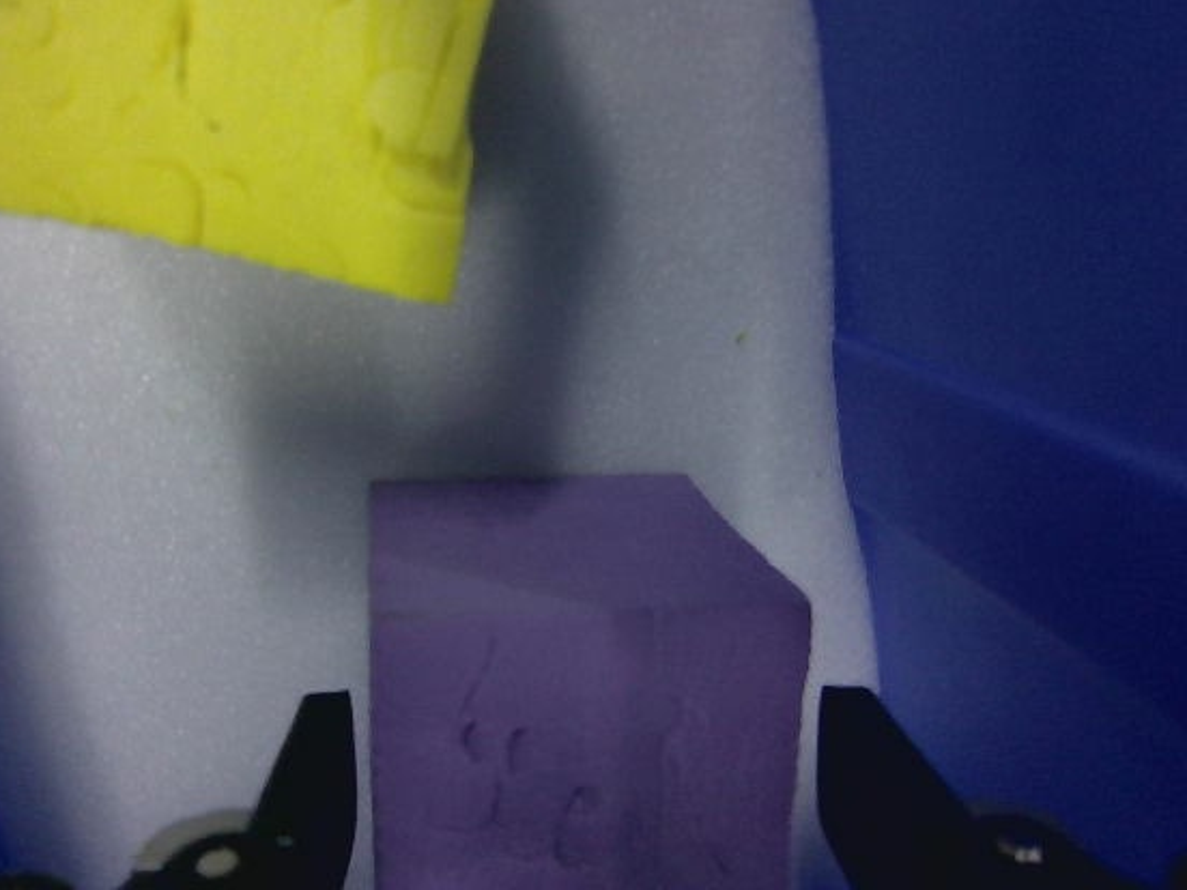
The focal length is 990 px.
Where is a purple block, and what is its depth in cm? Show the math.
Pixel: (585, 699)
Endpoints: (370, 683), (805, 683)
Apparent span = 805 − 370 = 435 px
True span ≈ 5.7 cm
Depth = focal length × true span ÷ apparent span = 990 × 5.7 ÷ 435 = 13.0 cm
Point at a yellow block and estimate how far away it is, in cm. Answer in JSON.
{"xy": [231, 52], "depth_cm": 10.6}
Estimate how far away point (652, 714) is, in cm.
12.9
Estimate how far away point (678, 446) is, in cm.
18.3
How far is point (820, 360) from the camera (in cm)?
18.4
